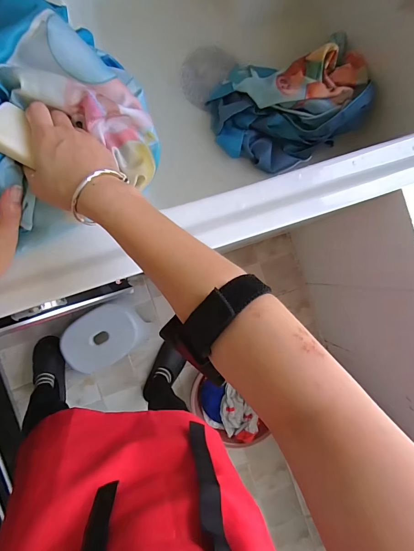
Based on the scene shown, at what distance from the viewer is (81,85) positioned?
0.299 meters

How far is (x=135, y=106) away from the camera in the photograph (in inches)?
13.54

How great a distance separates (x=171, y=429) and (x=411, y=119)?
0.682 meters

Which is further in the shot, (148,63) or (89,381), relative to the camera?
(89,381)

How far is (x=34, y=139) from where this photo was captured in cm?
28.5

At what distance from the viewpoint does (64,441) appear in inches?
23.97

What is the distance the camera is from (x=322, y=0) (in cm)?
52.5

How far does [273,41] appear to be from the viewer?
1.864 feet

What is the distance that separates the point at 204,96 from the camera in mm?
546

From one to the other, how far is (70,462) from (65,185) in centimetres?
50.3

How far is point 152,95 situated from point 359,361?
119.4 centimetres

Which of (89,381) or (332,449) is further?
(89,381)

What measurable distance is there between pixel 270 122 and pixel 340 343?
1084mm

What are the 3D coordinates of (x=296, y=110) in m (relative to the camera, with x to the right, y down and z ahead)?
(0.138, -0.255, 0.493)

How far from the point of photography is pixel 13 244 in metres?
0.324

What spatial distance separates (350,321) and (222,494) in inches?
39.10

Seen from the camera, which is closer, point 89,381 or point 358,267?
point 358,267

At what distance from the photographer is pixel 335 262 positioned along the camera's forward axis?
1.218 m

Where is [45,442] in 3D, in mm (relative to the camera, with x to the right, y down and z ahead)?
(-310, 321, 614)

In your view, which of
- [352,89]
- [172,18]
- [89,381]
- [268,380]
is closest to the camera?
[268,380]

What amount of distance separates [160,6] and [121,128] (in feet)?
1.220

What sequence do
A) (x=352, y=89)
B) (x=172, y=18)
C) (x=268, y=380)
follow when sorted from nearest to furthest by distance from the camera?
(x=268, y=380)
(x=352, y=89)
(x=172, y=18)

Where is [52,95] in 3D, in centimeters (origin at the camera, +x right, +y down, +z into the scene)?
(-14.5, -16.9, 29.9)
